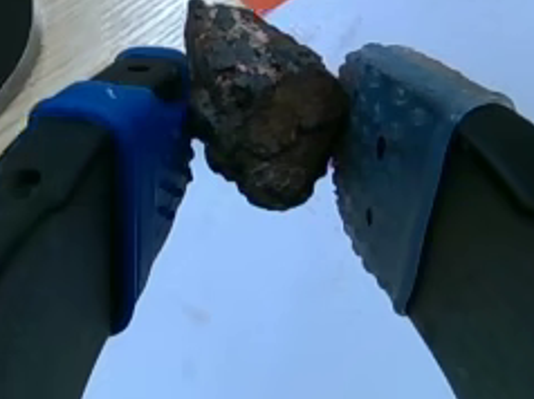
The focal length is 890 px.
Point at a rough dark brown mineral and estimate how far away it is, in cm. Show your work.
Location: (268, 108)
Edges: (188, 64), (328, 158)
Apparent span = √((328 − 188)² + (158 − 64)²) = 169 px
True span ≈ 2.7 cm
Distance from the camera = focal length × true span ÷ apparent span = 890 × 2.7 ÷ 169 = 14.2 cm
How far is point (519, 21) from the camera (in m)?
0.303
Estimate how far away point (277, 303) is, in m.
0.270
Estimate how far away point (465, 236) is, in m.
0.109
